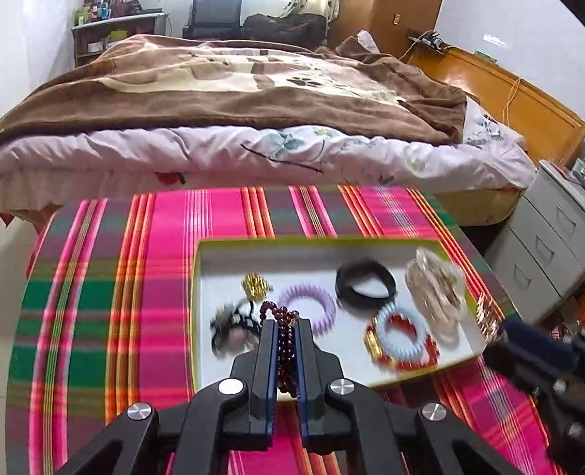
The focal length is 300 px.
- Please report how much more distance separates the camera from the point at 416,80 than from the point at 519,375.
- 124 cm
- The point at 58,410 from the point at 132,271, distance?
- 16 cm
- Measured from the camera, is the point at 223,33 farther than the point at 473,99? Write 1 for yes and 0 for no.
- 1
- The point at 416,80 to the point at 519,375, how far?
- 164 cm
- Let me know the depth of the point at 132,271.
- 27 cm
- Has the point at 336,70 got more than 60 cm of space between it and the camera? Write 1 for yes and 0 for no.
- 1
